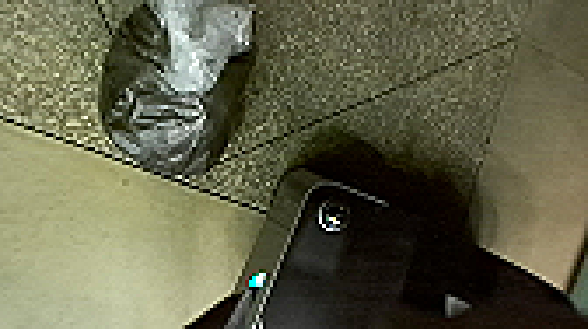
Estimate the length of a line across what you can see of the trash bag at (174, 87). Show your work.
Physical size ~ 25.8 cm
Opposite edges: (103, 87), (243, 87)
Apparent size = 243 - 103 = 140 px
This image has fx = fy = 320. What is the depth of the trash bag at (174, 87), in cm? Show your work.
Depth = focal length * physical size / apparent size = 320 * 25.8 / 140 = 59.0 cm
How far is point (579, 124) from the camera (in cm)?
104.6
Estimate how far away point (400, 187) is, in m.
0.89
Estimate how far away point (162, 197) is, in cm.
75.2
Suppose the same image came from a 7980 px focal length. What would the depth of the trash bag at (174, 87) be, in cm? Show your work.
Depth = focal length * physical size / apparent size = 7980 * 25.8 / 140 = 1470.6 cm
